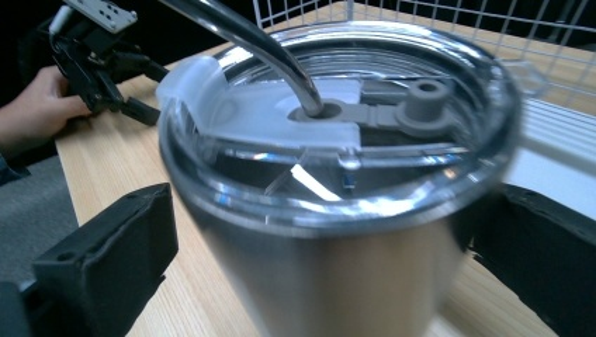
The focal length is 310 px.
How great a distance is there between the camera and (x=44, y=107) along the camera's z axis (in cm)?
36.4

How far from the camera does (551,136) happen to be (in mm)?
280

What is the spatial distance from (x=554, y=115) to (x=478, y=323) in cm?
23.8

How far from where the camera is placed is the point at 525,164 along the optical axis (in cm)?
25.9

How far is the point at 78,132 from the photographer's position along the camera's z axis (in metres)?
0.40

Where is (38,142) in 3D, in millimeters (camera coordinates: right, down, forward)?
(-332, -33, 389)

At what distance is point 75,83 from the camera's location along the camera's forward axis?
346 mm

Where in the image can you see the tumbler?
[338,211]

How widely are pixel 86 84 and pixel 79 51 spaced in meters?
0.04

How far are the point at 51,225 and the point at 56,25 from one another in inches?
46.30

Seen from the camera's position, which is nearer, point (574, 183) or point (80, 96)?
point (574, 183)

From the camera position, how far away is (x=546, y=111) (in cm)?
30.9

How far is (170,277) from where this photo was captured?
236 millimetres

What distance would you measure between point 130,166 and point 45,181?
1419 mm

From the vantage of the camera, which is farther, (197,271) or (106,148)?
(106,148)

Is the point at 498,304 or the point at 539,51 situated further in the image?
the point at 539,51

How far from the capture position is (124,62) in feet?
1.28

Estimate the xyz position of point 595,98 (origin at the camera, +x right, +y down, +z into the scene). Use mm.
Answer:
(325, -76, 332)
